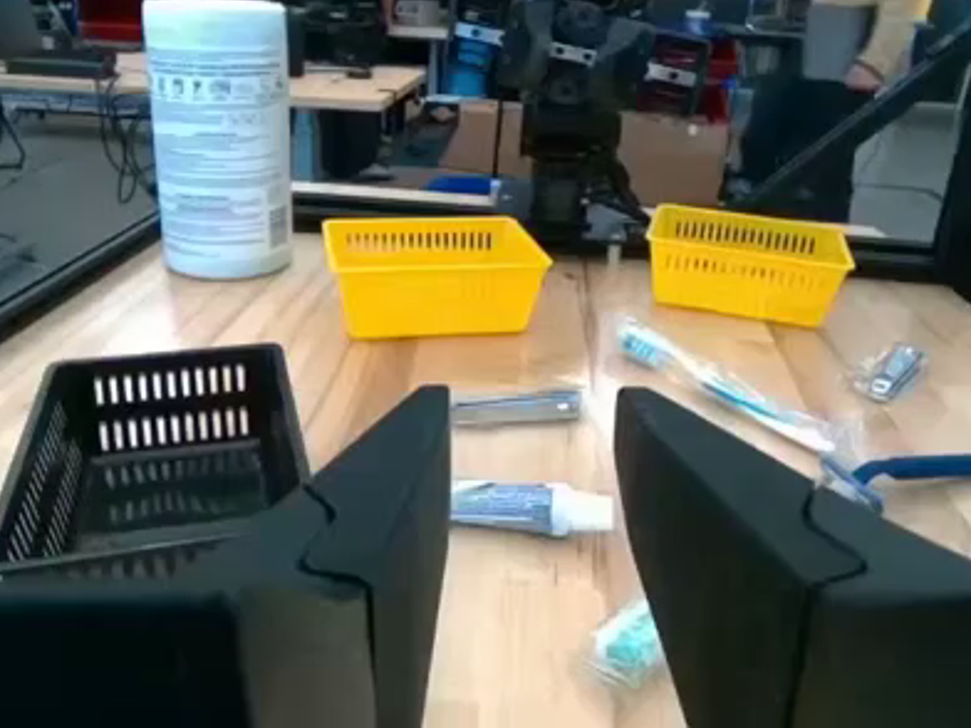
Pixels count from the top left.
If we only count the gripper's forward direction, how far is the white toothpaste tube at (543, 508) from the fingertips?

8.3 in

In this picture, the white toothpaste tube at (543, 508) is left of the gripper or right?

Right

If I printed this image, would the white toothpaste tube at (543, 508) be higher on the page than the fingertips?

No

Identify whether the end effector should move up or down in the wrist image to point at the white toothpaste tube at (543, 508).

Down

